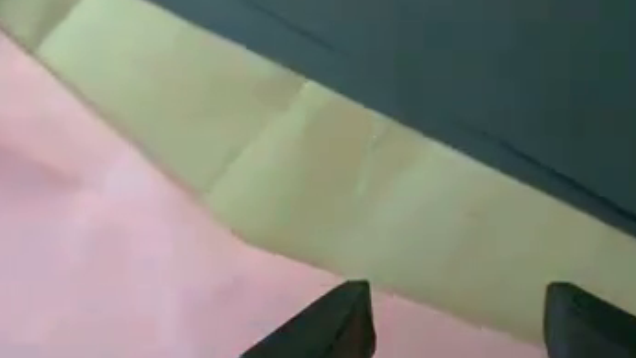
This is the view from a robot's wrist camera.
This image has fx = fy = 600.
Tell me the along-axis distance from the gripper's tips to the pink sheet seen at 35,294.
Along the gripper's pointing direction, the pink sheet seen at 35,294 lies ahead of the fingertips by 6.4 cm.

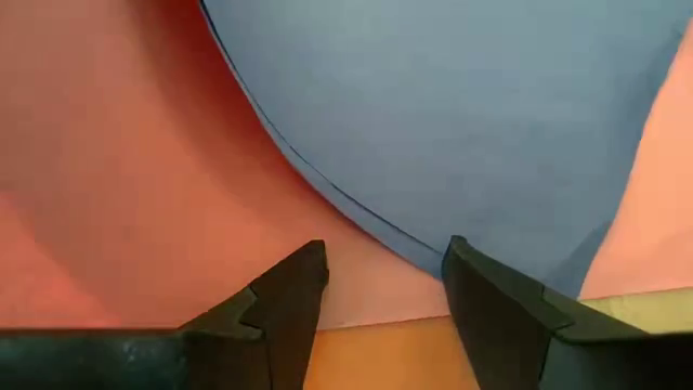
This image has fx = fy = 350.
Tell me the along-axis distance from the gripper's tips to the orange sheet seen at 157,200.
Along the gripper's pointing direction, the orange sheet seen at 157,200 lies ahead of the fingertips by 1.1 cm.

